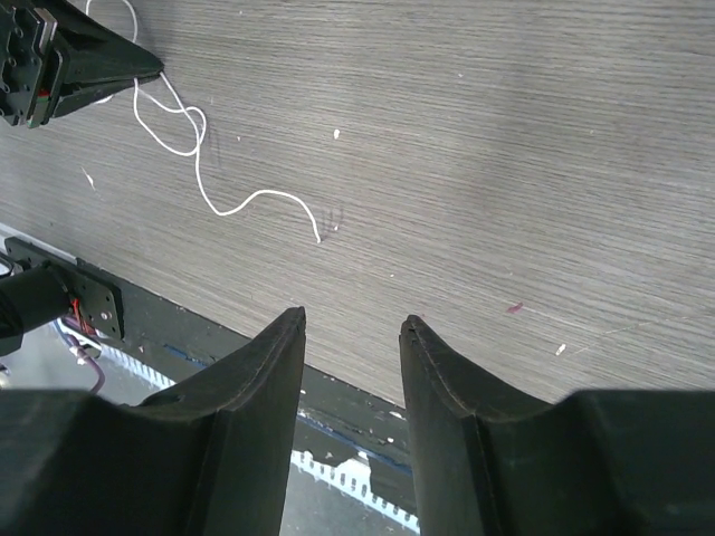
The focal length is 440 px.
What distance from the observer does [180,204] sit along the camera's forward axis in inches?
14.27

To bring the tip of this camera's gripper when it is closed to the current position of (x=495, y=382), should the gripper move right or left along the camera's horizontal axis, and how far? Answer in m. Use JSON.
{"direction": "right", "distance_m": 0.030}

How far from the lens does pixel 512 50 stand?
0.208 meters

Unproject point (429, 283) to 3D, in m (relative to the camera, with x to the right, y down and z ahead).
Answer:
(0.045, 0.010, 0.278)

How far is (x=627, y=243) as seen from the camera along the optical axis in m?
0.216

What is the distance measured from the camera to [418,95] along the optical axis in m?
0.237

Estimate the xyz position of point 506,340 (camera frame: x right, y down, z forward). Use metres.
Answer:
(0.090, 0.044, 0.268)

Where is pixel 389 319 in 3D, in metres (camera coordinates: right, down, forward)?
(0.021, 0.036, 0.305)

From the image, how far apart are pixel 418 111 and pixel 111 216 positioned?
32.5cm

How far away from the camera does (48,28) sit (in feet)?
0.731

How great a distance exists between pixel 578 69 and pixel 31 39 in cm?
27.3

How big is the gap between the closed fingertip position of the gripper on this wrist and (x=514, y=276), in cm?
13.7

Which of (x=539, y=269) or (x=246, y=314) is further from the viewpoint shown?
(x=246, y=314)

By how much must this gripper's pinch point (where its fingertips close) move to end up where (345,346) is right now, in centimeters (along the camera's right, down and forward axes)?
(-0.7, 4.2, 18.5)

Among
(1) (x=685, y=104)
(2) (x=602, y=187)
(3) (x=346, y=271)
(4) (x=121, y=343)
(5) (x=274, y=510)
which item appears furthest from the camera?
(4) (x=121, y=343)

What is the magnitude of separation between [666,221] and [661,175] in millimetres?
22

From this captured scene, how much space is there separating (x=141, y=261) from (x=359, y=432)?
0.261 metres

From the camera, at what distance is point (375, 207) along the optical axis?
0.276 m

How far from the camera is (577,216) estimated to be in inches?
8.74

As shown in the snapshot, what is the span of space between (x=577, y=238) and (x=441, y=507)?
7.43 inches

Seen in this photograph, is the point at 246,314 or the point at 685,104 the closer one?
the point at 685,104

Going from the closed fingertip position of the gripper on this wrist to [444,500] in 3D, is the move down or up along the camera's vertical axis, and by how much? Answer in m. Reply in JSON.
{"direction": "down", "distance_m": 0.021}

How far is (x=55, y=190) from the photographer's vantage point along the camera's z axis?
446 mm

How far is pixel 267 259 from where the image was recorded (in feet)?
1.109

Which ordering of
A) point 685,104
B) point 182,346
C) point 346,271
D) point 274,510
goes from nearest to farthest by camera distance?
point 274,510
point 685,104
point 346,271
point 182,346

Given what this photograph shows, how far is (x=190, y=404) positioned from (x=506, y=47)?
21.3cm
